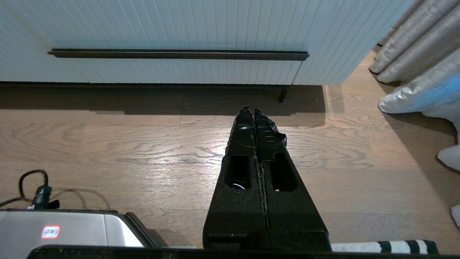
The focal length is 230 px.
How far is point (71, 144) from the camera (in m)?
0.74
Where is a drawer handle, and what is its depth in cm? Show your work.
Position in the image: (178, 54)
Edges: (47, 52), (309, 56)
Size in pixels = sqrt((309 - 47)**2 + (56 - 52)**2) = 262 px
Actual size ~ 60.3 cm
Distance from the camera = focal length * actual size / size in pixels = 230 * 60.3 / 262 = 52.9 cm
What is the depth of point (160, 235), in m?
0.65
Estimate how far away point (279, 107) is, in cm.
78.3
